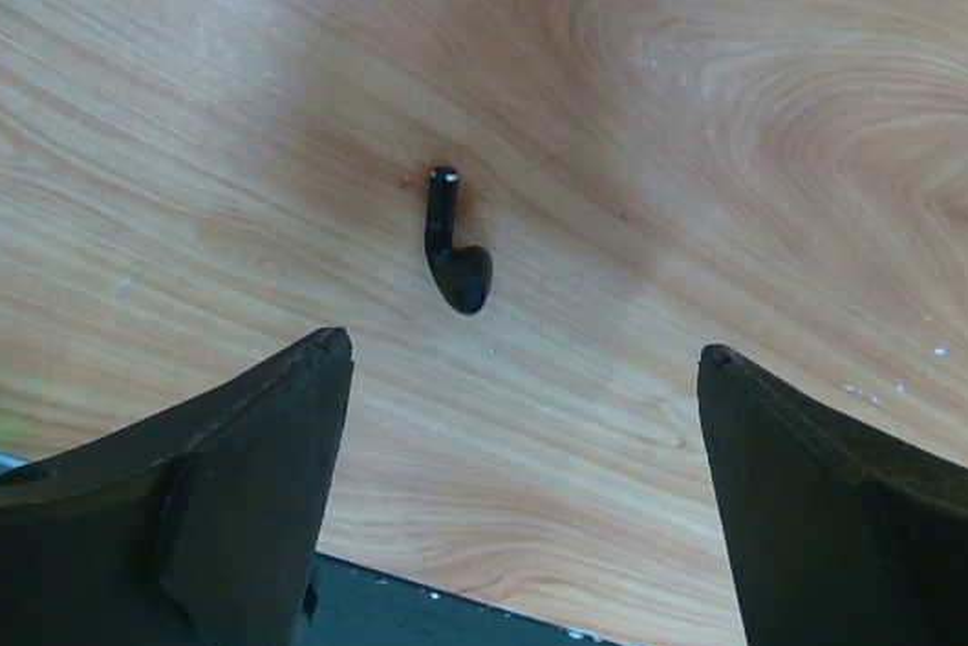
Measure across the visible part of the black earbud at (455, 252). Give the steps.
True size ≈ 3.3 cm
Endpoints: (428, 182), (478, 310)
Apparent size = √((478 - 428)² + (310 - 182)²) = 137 px
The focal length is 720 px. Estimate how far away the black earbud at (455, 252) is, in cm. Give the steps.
Distance = focal length · true size / apparent size = 720 · 3.3 / 137 = 17.3 cm
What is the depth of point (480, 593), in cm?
22.0
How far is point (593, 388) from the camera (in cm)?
18.8
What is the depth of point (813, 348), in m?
0.190
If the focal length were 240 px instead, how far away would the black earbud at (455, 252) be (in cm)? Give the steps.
Distance = focal length · true size / apparent size = 240 · 3.3 / 137 = 5.8 cm
